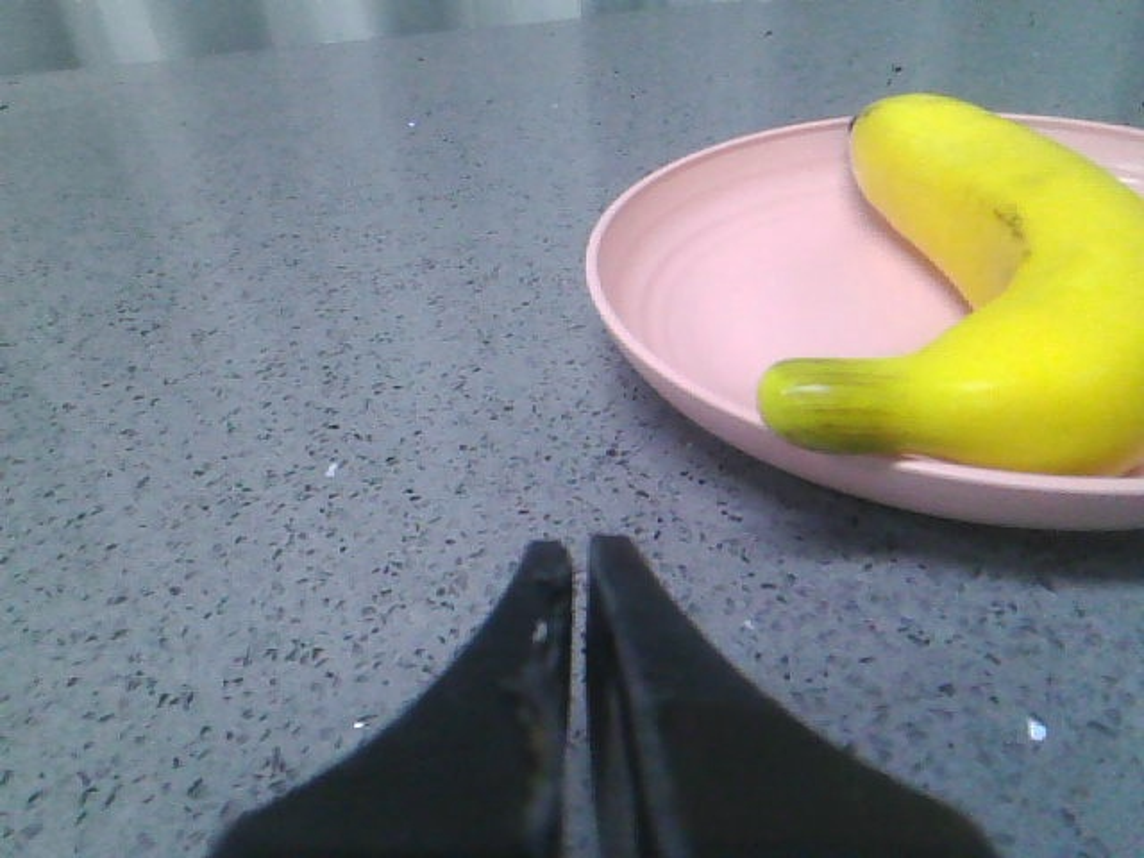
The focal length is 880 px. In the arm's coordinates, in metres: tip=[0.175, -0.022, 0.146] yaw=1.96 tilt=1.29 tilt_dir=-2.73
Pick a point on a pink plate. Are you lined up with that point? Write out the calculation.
Pink plate: pixel (715, 269)
Where the gripper would land, going straight down: (574, 817)
Offset right in the picture ≈ 0.044 m
Offset up in the picture ≈ 0.173 m
Picture right, in the arm's axes = (cos(yaw), sin(yaw)) = (cos(1.96), sin(1.96)) = (-0.379, 0.925)
Picture up, in the arm's axes = (-sin(yaw), cos(yaw)) = (-0.925, -0.379)
Move = offset right × picture right + offset up × picture up = 0.044 × (-0.379, 0.925) + 0.173 × (-0.925, -0.379) = (-0.177, -0.025) m
Goal = tip + move = (0.175, -0.022) + (-0.177, -0.025) = (-0.002, -0.047) m
Distance to move = √((-0.177)² + (-0.025)²) = 0.179 m
Lined up (within 0.02 m)? 0.179 ≥ 0.02, so no
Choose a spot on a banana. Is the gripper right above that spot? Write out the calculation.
Banana: pixel (1012, 294)
Where the gripper would land, going straight down: (574, 817)
Offset right in the picture ≈ 0.090 m
Offset up in the picture ≈ 0.084 m
Picture right, in the arm's axes = (cos(yaw), sin(yaw)) = (cos(1.96), sin(1.96)) = (-0.379, 0.925)
Picture up, in the arm's axes = (-sin(yaw), cos(yaw)) = (-0.925, -0.379)
Move = offset right × picture right + offset up × picture up = 0.090 × (-0.379, 0.925) + 0.084 × (-0.925, -0.379) = (-0.112, 0.051) m
Goal = tip + move = (0.175, -0.022) + (-0.112, 0.051) = (0.063, 0.029) m
Distance to move = √((-0.112)² + 0.051²) = 0.123 m
Lined up (within 0.02 m)? 0.123 ≥ 0.02, so no
